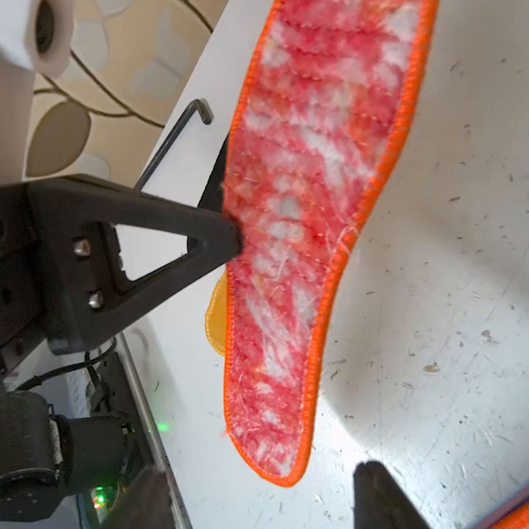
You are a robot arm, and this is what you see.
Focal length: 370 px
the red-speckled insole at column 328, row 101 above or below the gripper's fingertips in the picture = above
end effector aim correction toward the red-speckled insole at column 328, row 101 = 2.7 centimeters right, 8.3 centimeters up
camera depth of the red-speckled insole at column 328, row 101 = 13.9 centimeters
